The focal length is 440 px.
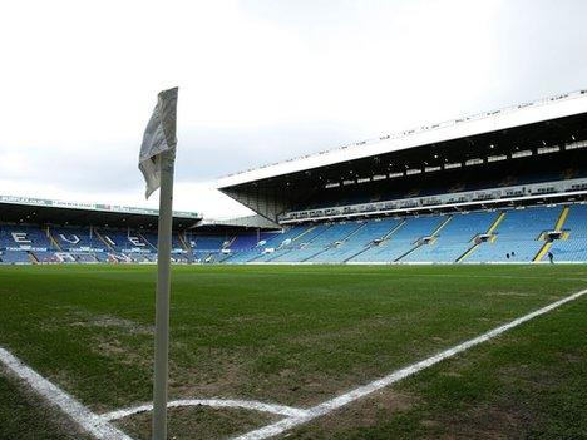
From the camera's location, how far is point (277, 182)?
66.4 metres

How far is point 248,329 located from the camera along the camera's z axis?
7.44m

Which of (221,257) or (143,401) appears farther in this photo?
(221,257)

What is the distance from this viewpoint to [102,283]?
18137 mm

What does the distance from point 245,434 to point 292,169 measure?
54598 mm

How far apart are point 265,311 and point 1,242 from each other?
62.9 m

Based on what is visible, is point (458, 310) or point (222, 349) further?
point (458, 310)

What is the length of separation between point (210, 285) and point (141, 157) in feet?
49.5

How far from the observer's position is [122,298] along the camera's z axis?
1225cm

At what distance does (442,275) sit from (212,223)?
5664cm

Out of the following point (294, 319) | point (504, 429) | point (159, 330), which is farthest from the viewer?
point (294, 319)

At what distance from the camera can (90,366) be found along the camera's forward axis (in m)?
5.00

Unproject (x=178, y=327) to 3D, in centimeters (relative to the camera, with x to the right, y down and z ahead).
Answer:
(-194, 183, 754)

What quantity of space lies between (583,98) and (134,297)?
36.2 metres

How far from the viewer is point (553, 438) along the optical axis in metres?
2.96

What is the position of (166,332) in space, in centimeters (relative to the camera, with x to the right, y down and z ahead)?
(-70, 63, 247)

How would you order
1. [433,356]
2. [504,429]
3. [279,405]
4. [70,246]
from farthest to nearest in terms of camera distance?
[70,246]
[433,356]
[279,405]
[504,429]

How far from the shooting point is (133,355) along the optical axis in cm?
556

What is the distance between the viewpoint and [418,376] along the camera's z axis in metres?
4.49

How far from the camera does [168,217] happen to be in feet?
8.21

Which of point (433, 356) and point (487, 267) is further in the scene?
point (487, 267)

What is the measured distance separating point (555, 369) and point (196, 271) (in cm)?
2793

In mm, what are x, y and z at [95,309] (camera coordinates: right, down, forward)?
(-4438, 2006, 10089)
